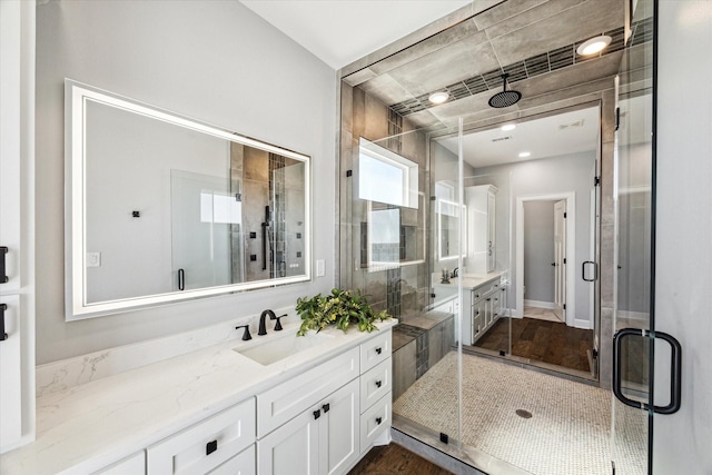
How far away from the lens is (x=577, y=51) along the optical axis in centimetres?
191

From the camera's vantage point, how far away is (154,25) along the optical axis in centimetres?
128

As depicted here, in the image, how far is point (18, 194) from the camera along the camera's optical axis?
0.76 metres

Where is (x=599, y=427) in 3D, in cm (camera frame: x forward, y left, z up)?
(203, -178, -140)

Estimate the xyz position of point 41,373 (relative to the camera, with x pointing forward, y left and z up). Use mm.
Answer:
(981, 1114, -481)

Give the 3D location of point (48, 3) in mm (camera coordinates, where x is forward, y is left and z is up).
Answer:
(1014, 1126, 855)

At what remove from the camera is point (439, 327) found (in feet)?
8.31

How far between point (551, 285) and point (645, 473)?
5125 millimetres

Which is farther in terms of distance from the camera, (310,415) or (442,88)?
(442,88)

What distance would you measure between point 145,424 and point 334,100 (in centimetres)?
221

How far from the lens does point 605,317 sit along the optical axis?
7.75 ft

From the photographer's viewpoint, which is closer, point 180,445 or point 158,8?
point 180,445

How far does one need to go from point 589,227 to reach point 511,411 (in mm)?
3233

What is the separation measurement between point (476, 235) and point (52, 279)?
11.0 feet

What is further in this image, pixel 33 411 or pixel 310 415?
pixel 310 415

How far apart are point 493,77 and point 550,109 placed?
2.80ft

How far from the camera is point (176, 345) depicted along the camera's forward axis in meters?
1.31

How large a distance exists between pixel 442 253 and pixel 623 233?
50.9 inches

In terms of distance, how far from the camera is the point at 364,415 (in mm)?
1670

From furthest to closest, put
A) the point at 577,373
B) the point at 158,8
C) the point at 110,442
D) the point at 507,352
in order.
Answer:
the point at 507,352 > the point at 577,373 > the point at 158,8 > the point at 110,442

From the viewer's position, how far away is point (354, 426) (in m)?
1.59

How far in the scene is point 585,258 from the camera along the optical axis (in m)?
4.14

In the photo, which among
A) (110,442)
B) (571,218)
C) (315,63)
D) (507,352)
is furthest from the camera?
(571,218)
